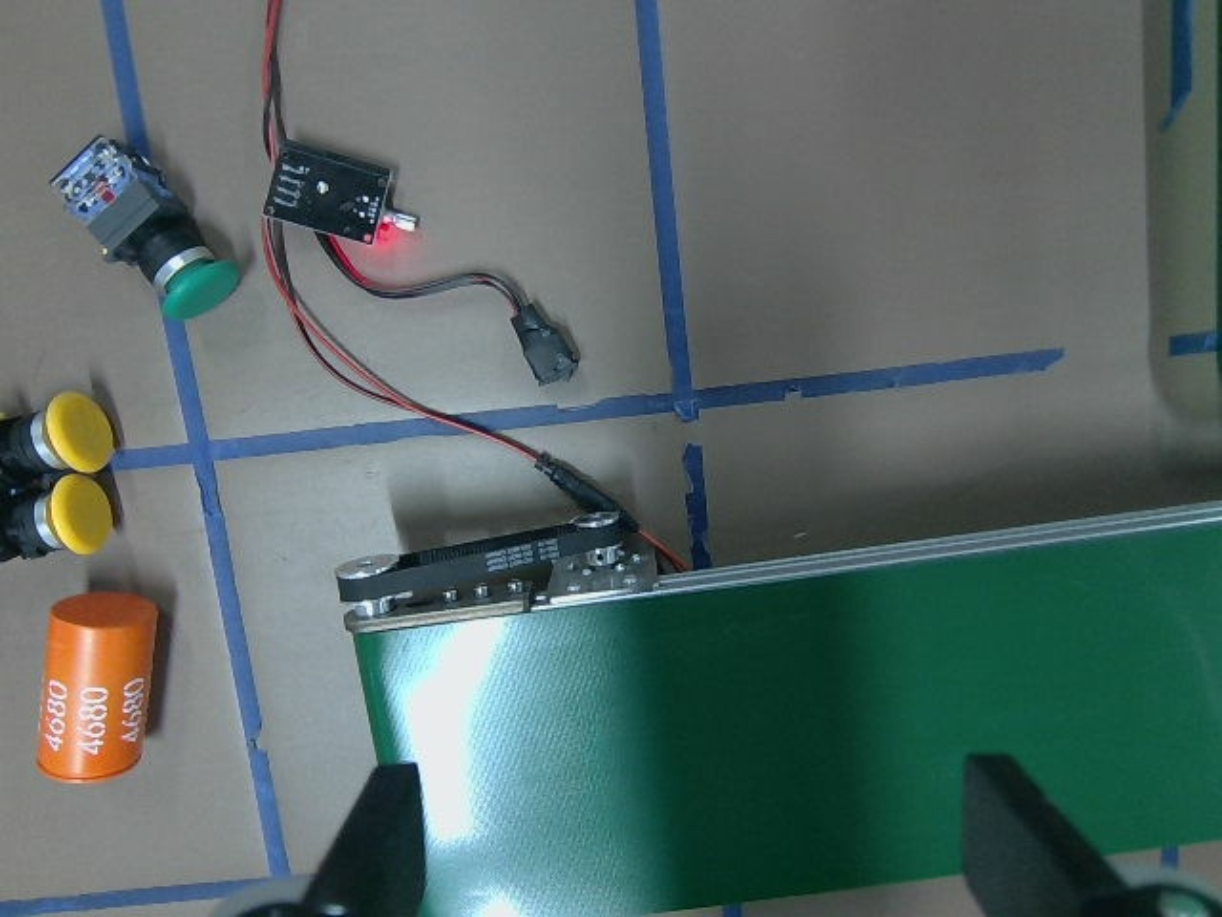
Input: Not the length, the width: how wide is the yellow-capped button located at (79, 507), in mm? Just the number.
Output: 29
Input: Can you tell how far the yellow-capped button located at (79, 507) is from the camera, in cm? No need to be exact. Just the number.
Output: 42
